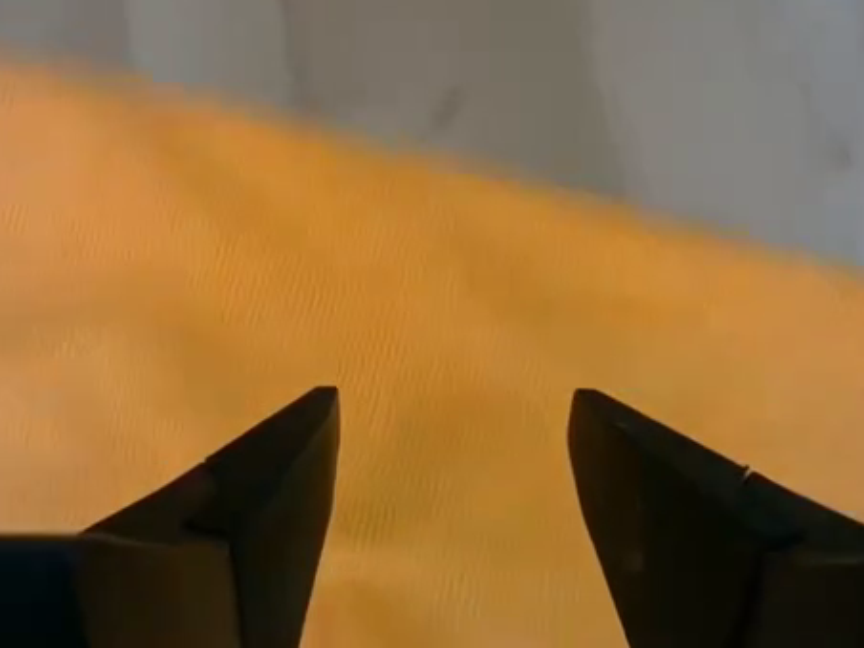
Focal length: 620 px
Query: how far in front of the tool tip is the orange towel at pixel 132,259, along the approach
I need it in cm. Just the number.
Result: 7.4
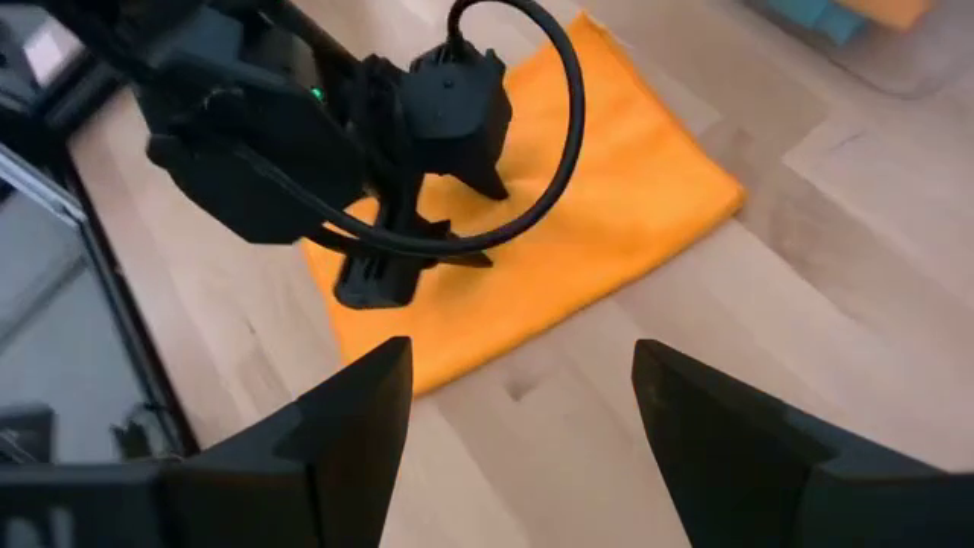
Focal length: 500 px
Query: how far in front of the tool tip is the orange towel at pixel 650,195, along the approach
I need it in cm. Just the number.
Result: 23.7
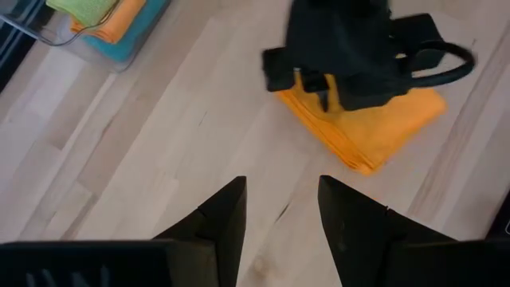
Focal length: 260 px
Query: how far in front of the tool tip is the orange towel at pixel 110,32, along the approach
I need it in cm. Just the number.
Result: 26.8
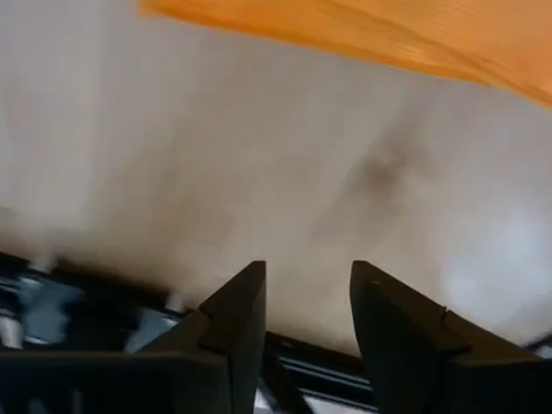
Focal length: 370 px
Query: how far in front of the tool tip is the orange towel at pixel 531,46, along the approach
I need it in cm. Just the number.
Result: 6.9
